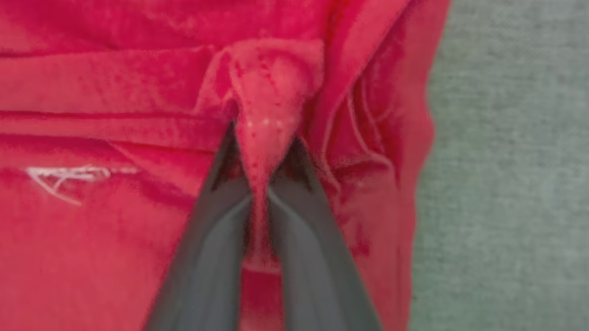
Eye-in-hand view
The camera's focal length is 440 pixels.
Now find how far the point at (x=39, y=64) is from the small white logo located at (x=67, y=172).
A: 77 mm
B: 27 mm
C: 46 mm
B
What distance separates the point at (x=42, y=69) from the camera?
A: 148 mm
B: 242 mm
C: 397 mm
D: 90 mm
D
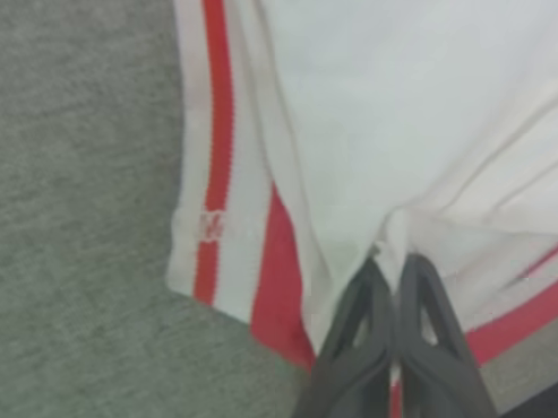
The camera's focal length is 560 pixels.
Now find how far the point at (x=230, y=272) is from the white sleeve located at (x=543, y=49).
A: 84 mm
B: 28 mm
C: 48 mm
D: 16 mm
A
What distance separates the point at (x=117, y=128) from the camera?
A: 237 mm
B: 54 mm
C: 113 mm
C
